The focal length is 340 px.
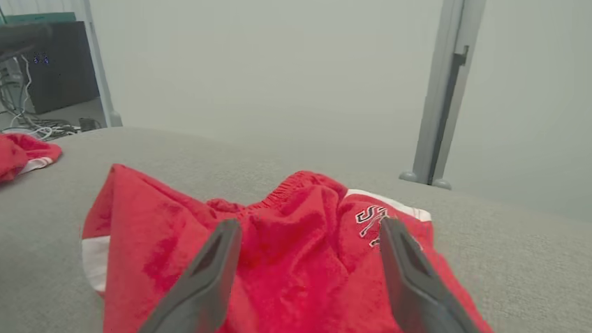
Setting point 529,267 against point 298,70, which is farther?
point 298,70

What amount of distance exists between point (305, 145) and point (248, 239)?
24.59 inches

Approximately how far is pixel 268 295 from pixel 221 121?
773 mm

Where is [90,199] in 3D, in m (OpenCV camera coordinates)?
(-0.212, 0.034, 0.356)

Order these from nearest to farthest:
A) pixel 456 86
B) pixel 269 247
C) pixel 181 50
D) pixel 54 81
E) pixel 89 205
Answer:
pixel 269 247
pixel 89 205
pixel 456 86
pixel 181 50
pixel 54 81

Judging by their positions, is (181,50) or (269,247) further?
(181,50)

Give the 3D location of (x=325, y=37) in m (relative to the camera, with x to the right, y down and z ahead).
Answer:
(0.061, -0.265, 0.733)

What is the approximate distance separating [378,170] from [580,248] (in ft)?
1.591

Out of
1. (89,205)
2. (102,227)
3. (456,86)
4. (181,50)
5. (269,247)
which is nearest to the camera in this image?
(102,227)

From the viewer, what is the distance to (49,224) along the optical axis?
1.031 ft

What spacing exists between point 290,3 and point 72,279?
26.23 inches

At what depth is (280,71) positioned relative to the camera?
0.808 metres

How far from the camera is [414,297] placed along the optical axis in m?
0.076

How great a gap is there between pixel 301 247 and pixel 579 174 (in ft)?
2.020

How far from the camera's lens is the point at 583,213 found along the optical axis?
23.75 inches

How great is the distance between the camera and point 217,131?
37.75 inches

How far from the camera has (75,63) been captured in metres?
2.034

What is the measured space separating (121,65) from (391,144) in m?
0.812

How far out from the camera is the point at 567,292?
23.9 centimetres

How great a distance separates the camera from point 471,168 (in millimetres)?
680

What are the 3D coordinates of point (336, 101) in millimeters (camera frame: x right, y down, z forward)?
(88, -141, 770)

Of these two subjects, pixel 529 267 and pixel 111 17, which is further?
pixel 111 17

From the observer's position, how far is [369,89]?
28.64 inches
